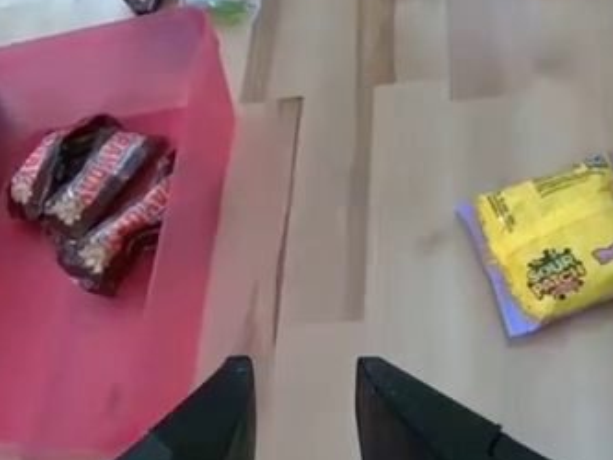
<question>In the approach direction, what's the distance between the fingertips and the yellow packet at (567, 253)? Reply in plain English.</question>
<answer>To be level with the yellow packet at (567, 253), the gripper must still advance 14.7cm.</answer>
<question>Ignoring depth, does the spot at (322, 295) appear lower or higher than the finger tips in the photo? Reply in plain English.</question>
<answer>The spot at (322, 295) is higher in the photo.</answer>
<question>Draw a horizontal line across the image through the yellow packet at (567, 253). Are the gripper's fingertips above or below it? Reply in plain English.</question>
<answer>The gripper's fingertips appear below the yellow packet at (567, 253) in the image.</answer>
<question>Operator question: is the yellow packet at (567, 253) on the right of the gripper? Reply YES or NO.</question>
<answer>YES</answer>
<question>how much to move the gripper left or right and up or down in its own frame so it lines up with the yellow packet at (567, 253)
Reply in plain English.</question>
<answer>To line the gripper up with the yellow packet at (567, 253) in its own frame, it should move 12.5cm to the right and 2.1cm down.</answer>
